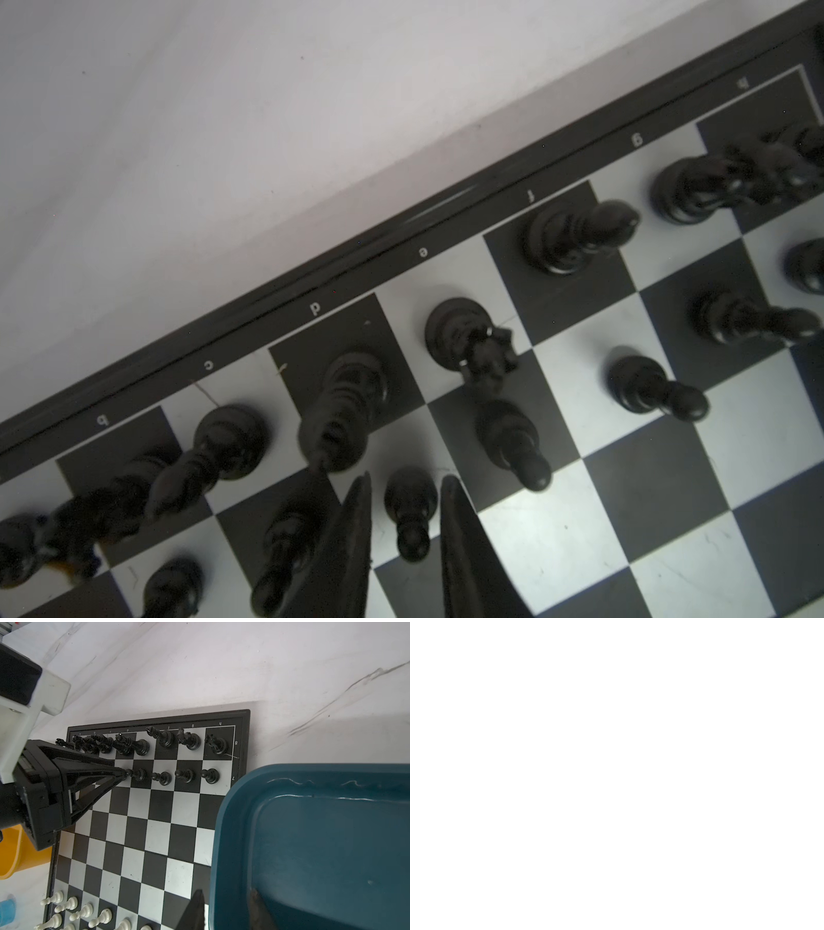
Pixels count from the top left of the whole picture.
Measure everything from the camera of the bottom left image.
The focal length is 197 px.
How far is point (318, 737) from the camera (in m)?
0.196
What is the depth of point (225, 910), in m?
0.166
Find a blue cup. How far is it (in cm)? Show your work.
Location: (4, 910)
Opposite edges: (0, 901), (8, 924)
Apparent size = √((8 - 0)² + (924 - 901)²) = 24 px
Real size ≈ 4.4 cm
Depth = focal length × real size / apparent size = 197 × 4.4 / 24 = 36.1 cm
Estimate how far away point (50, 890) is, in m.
0.312
